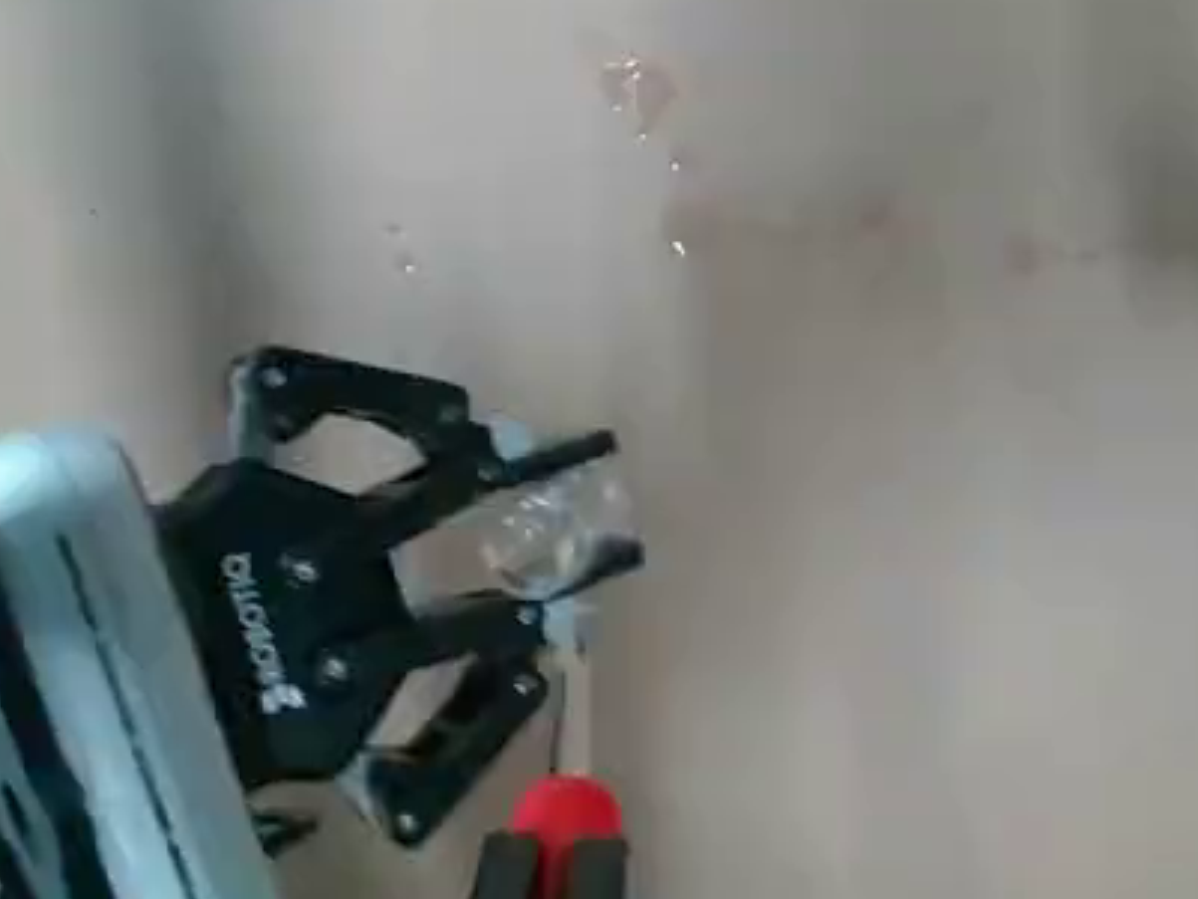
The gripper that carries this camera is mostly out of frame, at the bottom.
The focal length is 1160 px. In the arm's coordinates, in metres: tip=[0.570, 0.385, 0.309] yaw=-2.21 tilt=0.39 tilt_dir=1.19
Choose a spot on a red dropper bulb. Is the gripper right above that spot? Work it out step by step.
Red dropper bulb: at (563, 810)
Going straight down, the gripper lands at: (913, 465)
Gap right in the picture ≈ 0.000 m
Gap up in the picture ≈ 0.011 m (measured in the arm's xy plane; from this camera angle, the point appears below the landing spot)
Picture right, in the arm's axes = (cos(yaw), sin(yaw)) = (cos(-2.21), sin(-2.21)) = (-0.597, -0.803)
Picture up, in the arm's axes = (-sin(yaw), cos(yaw)) = (0.803, -0.597)
Move = gap right · picture right + gap up · picture up = 0.000 · (-0.597, -0.803) + 0.011 · (0.803, -0.597) = (0.009, -0.007) m
Goal = tip + move = (0.570, 0.385) + (0.009, -0.007) = (0.579, 0.378) m
Distance to move = √(0.009² + (-0.007)²) = 0.011 m
Lined up (within 0.02 m)? 0.011 < 0.02, so yes
